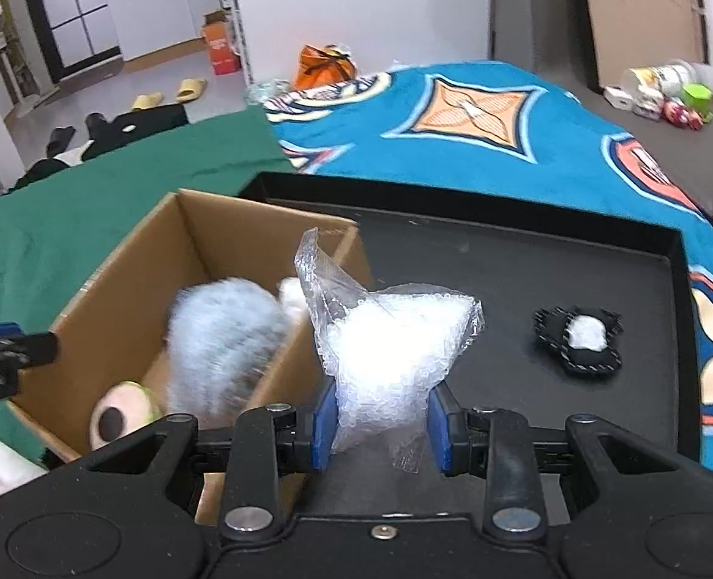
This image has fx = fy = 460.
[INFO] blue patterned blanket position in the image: [524, 144]
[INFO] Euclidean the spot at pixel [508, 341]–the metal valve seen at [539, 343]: not in view
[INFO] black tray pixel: [494, 266]
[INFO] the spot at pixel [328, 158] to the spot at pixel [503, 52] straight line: 54 inches
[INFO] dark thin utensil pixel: not in this picture
